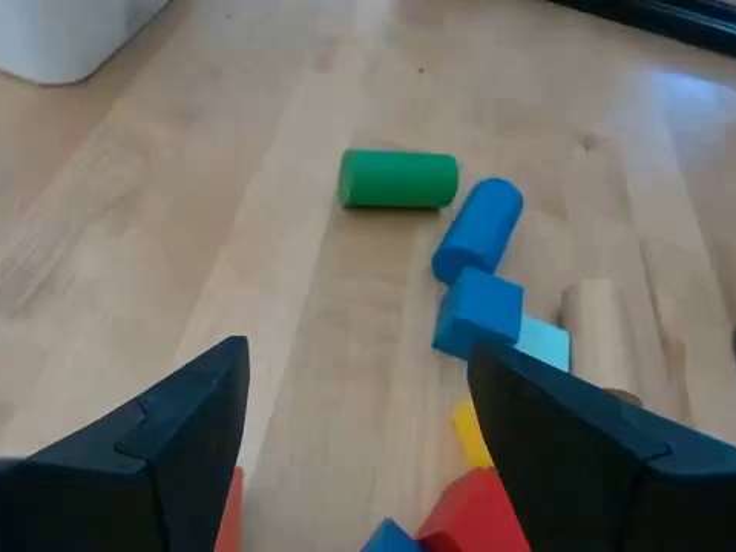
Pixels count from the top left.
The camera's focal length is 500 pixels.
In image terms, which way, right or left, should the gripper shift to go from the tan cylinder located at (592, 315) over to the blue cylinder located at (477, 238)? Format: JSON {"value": "left"}
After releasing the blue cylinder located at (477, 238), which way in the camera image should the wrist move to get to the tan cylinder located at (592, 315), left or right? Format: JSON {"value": "right"}
